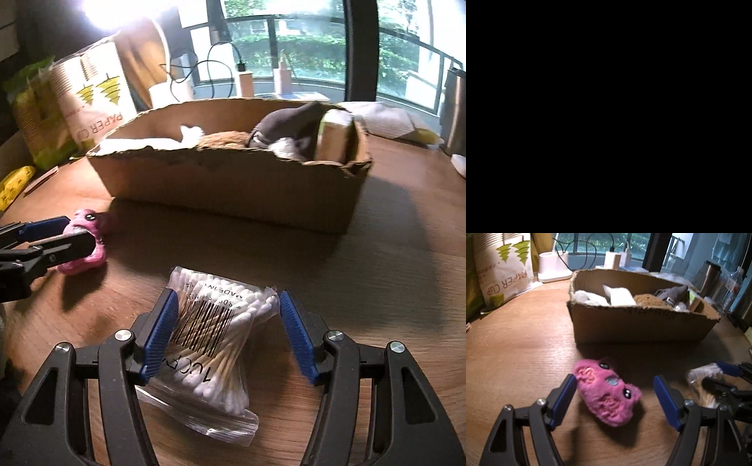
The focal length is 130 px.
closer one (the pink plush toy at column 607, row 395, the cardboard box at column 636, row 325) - the pink plush toy
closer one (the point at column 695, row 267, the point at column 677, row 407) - the point at column 677, row 407
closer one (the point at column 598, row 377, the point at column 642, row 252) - the point at column 598, row 377
